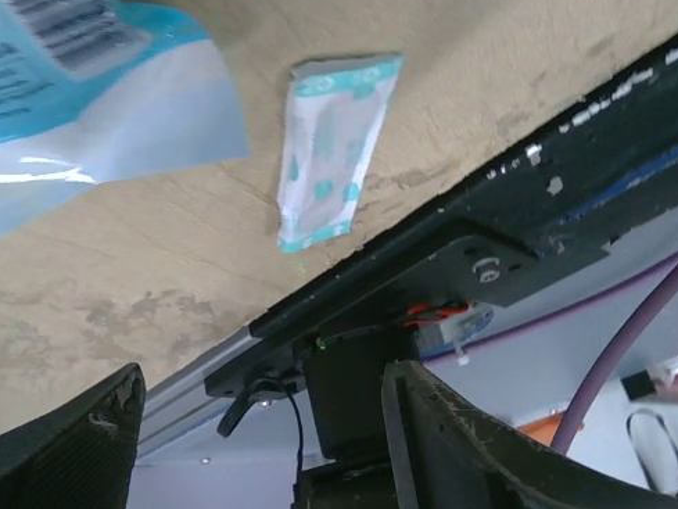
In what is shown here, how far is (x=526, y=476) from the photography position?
80mm

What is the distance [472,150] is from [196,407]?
0.922 ft

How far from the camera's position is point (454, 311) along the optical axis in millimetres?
331

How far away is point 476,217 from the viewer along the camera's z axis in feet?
0.858

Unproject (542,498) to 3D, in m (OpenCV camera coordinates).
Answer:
(0.024, 0.028, 0.069)

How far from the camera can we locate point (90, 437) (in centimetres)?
10.3

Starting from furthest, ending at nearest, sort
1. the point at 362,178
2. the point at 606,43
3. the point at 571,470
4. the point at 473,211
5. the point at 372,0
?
the point at 473,211, the point at 362,178, the point at 606,43, the point at 372,0, the point at 571,470

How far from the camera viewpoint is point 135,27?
0.376 feet

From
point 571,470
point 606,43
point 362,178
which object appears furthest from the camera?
point 362,178

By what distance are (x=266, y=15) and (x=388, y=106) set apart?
0.054 metres

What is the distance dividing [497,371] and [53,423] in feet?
1.474

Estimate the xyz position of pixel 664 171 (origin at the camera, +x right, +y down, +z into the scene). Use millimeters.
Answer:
(134, -34, 253)

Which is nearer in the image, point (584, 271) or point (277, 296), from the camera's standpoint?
point (277, 296)

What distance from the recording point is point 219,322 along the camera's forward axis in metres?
0.302

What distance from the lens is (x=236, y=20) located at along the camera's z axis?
0.143 m

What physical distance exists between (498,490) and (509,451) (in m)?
0.013

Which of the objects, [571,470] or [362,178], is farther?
[362,178]

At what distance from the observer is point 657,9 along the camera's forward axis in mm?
179

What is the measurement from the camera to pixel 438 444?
0.358ft

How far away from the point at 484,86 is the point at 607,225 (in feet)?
0.432

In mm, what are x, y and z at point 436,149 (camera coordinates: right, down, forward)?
(34, -37, 213)

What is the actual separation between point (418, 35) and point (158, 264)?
0.438 ft

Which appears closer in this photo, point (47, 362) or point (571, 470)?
point (571, 470)
